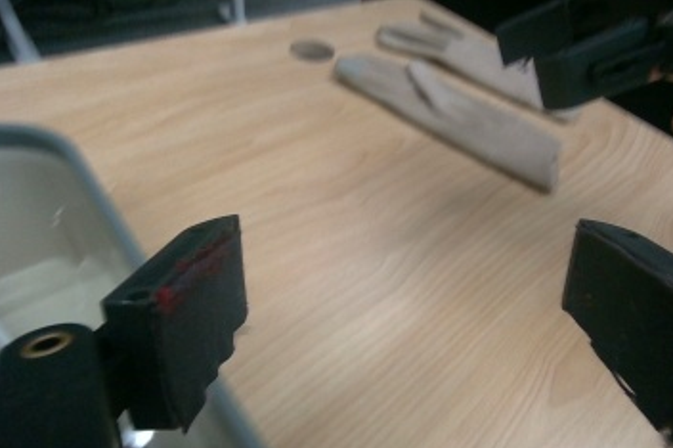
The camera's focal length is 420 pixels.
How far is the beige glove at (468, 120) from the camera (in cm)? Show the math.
Real span ≈ 22.8 cm
Opposite edges: (354, 56), (557, 171)
Span in the image = √((557 - 354)² + (171 - 56)²) = 233 px
Distance from the camera = focal length × real span / span in the image = 420 × 22.8 / 233 = 41.1 cm
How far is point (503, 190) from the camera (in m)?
0.35
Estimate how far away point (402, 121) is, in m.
0.39
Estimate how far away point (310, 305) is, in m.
0.25
